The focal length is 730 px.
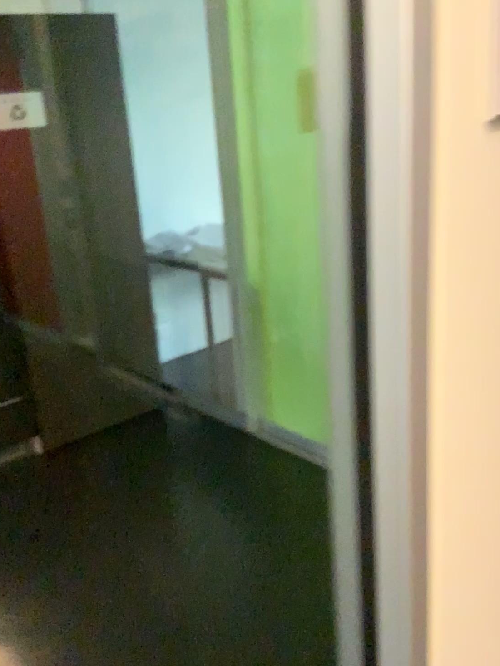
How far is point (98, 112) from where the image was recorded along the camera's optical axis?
3244mm

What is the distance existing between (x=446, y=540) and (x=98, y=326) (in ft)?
9.62

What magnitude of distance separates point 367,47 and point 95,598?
87.9 inches

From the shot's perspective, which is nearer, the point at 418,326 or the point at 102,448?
the point at 418,326

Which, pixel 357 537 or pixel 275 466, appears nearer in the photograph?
pixel 357 537

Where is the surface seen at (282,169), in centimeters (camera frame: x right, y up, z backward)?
(13, 65, -291)

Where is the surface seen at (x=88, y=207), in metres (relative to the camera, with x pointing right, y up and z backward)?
(-0.73, 0.57, -3.31)

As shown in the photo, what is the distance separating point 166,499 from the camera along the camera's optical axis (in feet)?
9.70

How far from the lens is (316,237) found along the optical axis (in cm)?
275

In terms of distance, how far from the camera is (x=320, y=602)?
2.30m

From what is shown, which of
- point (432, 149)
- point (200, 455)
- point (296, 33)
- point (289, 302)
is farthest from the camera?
point (200, 455)

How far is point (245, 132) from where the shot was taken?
119 inches

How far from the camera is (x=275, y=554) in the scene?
2.57m

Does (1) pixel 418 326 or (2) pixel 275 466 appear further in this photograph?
(2) pixel 275 466

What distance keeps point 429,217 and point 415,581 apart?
328 millimetres

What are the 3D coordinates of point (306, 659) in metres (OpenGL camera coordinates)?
(0.16, -0.92, -2.07)

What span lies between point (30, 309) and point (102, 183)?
655mm

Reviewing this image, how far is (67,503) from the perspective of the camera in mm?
2967

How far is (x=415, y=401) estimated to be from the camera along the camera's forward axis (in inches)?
23.6

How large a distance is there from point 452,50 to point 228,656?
1945 mm

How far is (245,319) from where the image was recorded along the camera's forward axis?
3.36 m

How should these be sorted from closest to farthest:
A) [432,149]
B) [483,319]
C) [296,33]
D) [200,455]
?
[432,149]
[483,319]
[296,33]
[200,455]

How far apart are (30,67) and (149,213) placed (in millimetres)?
1347
